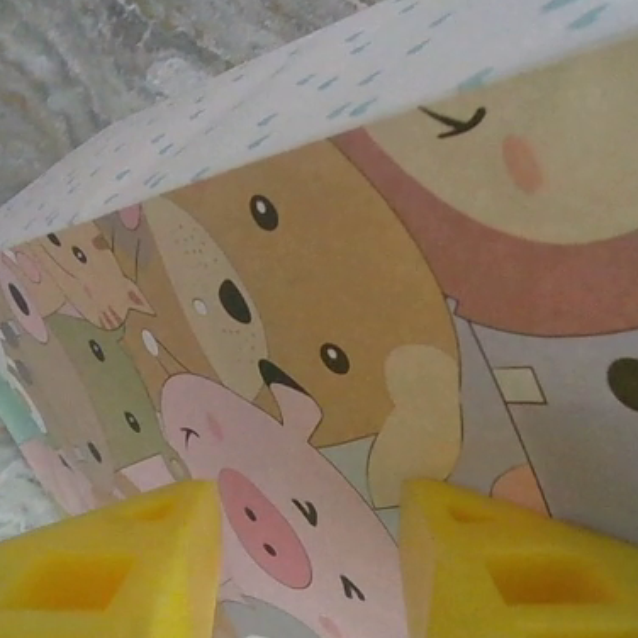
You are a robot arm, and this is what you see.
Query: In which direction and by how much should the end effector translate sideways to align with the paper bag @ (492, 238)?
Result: 0.019 metres to the right.
